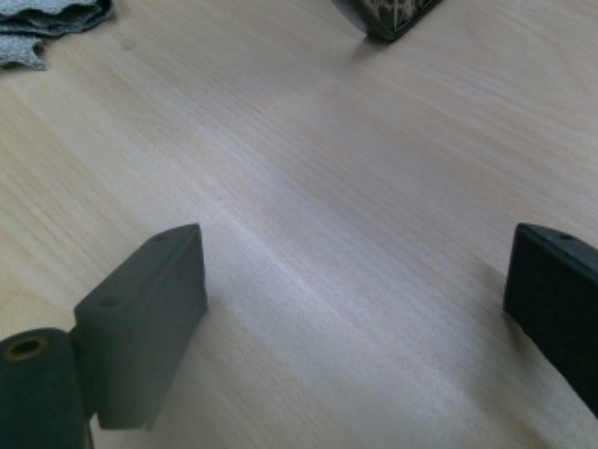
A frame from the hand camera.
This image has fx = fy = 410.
Depth of the cloth at (8, 28) minus depth of pixel (172, 345), in mm?
=> about 89 millimetres
how much behind pixel (232, 330) is pixel (40, 34)
(in mm)
=> about 61 millimetres
What's the camera's distance to pixel (471, 399), in mm?
=> about 90 millimetres
Does pixel (477, 165) sit beyond the 200 millimetres mark from the camera?
=> no
Measure how far pixel (264, 386) and the cloth at (8, 28) are from each other. (in mm)
=> about 166 millimetres
camera to pixel (275, 268) distance pls
(in mm)
=> about 109 millimetres
